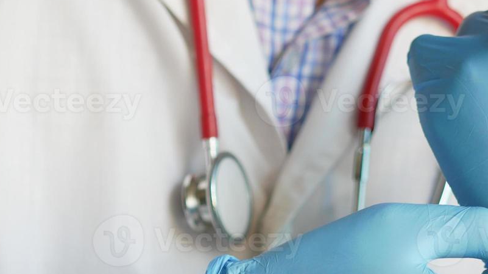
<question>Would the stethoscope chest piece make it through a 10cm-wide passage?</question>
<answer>Yep</answer>
